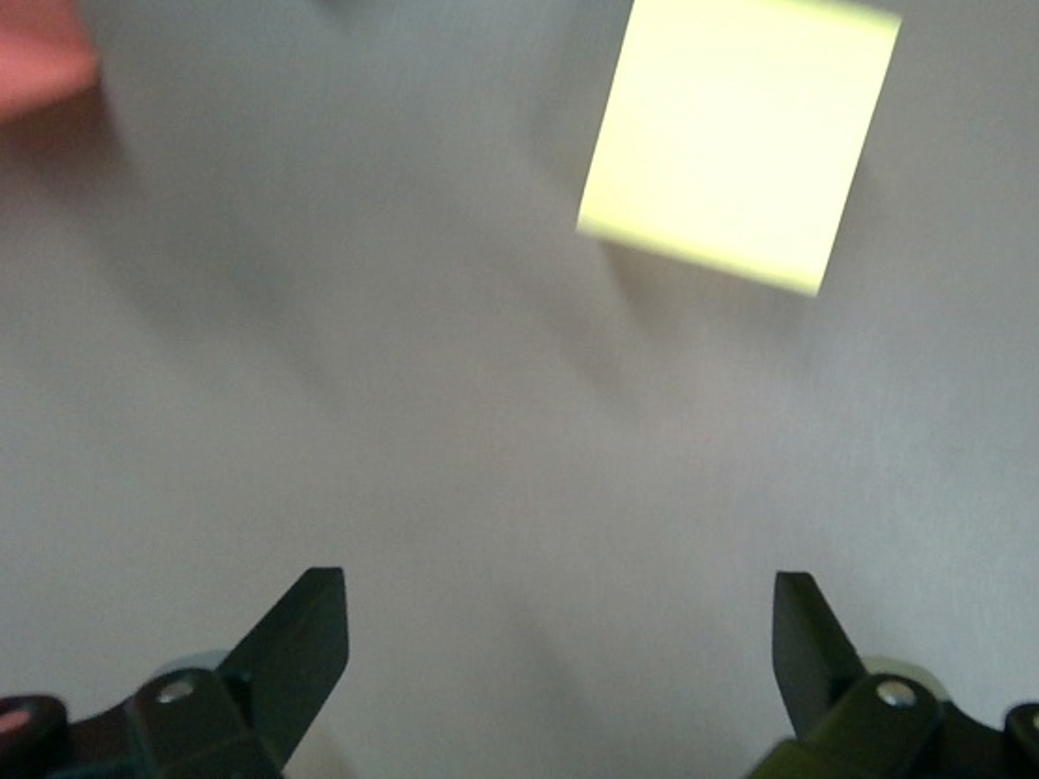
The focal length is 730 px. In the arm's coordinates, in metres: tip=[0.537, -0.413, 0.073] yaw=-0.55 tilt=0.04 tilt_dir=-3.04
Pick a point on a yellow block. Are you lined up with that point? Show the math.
Yellow block: pixel (746, 87)
Spot straight below the gripper: (581, 495)
Offset right in the picture ~ 0.045 m
Offset up in the picture ~ 0.118 m
Picture right, in the arm's axes = (cos(yaw), sin(yaw)) = (cos(-0.55), sin(-0.55)) = (0.853, -0.523)
Picture up, in the arm's axes = (-sin(yaw), cos(yaw)) = (0.523, 0.853)
Move = offset right * picture right + offset up * picture up = 0.045 * (0.853, -0.523) + 0.118 * (0.523, 0.853) = (0.100, 0.077) m
New position = tip + move = (0.537, -0.413) + (0.100, 0.077) = (0.637, -0.336) m
Distance to move = sqrt(0.100**2 + 0.077**2) = 0.126 m
Lined up (within 0.02 m)? 0.126 >= 0.02, so no
